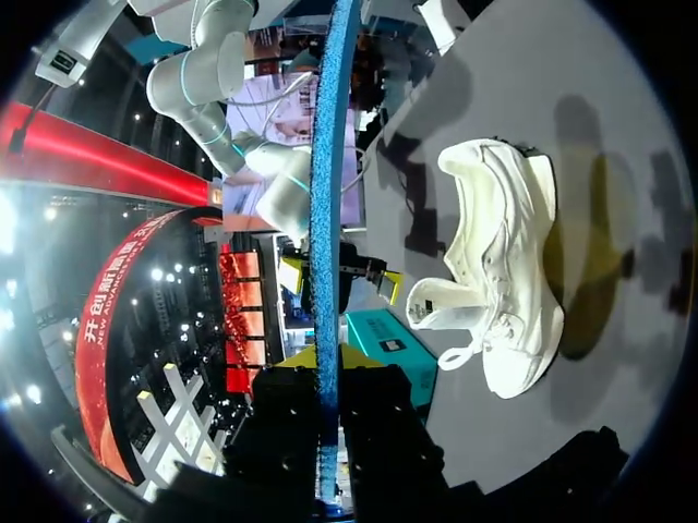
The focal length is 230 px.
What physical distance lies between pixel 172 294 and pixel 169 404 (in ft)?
9.559

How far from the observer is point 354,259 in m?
0.298

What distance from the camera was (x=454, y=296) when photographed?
207 millimetres

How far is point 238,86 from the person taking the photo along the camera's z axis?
294 mm

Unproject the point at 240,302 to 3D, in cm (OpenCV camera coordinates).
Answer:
(-313.3, 134.9, 675.2)

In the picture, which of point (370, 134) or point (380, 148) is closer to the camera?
point (380, 148)

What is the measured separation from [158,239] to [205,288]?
8.585 ft

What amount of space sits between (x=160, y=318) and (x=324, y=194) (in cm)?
619.8

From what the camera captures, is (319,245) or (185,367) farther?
(185,367)

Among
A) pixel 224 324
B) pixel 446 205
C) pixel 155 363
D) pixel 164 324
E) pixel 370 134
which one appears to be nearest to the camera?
pixel 446 205

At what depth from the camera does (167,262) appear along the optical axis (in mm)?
4614

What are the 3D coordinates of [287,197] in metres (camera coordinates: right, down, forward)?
(-0.099, -0.118, 0.420)

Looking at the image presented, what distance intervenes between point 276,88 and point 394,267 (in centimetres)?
240.5

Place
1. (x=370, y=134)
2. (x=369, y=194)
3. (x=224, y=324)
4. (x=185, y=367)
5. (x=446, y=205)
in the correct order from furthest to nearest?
(x=224, y=324) > (x=185, y=367) > (x=370, y=134) > (x=369, y=194) > (x=446, y=205)

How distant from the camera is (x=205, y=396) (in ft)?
16.906

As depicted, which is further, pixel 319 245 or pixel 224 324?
pixel 224 324

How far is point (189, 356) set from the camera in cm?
509.0

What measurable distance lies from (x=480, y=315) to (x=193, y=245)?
7163 mm

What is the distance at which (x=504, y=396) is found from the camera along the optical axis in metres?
0.178

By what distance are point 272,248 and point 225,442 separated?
6.608 meters

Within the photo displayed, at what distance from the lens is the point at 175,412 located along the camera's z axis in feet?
11.040

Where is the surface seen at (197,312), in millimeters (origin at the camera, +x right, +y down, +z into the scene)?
(-4251, 1577, 5876)

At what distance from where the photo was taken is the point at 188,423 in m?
3.680
